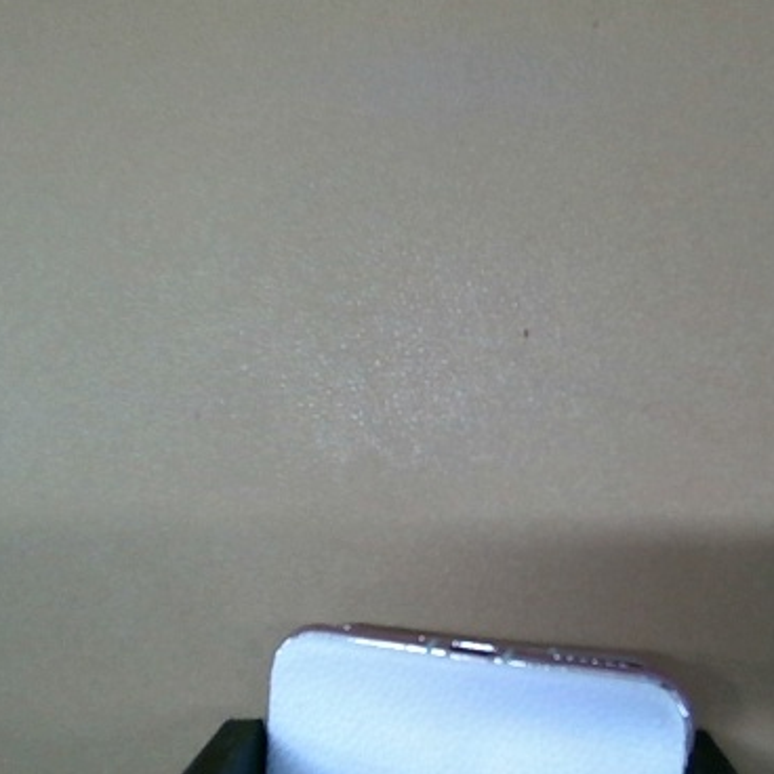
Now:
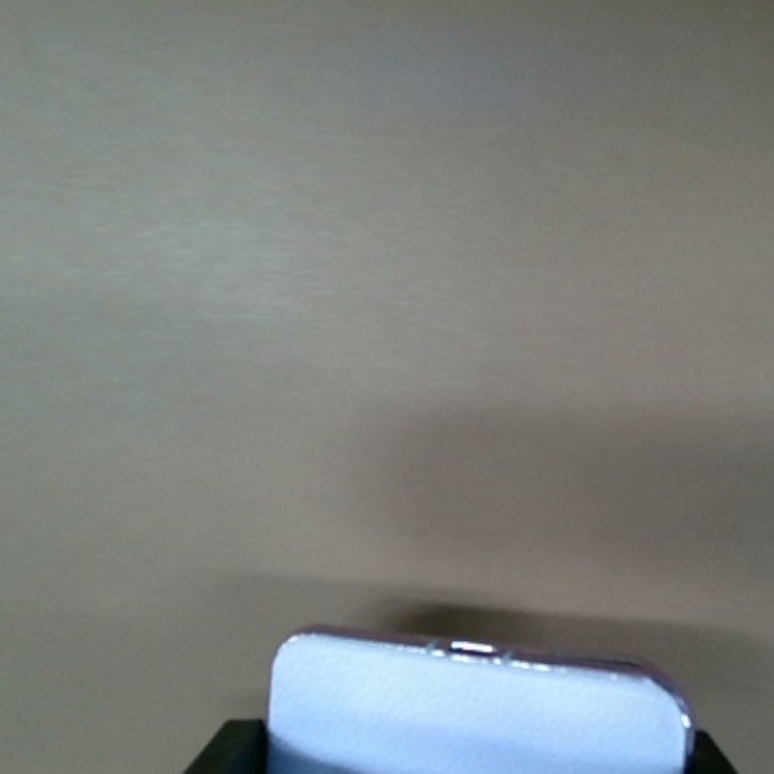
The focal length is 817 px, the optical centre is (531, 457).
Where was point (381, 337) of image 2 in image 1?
out of view
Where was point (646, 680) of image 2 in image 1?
moved
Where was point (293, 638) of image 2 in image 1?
moved
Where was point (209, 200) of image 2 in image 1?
out of view
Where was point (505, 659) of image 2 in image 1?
moved
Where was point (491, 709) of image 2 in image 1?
moved
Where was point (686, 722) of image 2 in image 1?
moved
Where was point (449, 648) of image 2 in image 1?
moved
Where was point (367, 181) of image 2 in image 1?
out of view
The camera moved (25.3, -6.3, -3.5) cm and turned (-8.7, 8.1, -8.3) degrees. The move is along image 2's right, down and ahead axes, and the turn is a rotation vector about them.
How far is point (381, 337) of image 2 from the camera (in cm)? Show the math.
Match in image 1: out of view, so can't triangulate
Depth ≈ 17.7 cm
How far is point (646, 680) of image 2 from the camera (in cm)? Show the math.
Match in image 1: it moved, so can't triangulate
Depth ≈ 13.0 cm
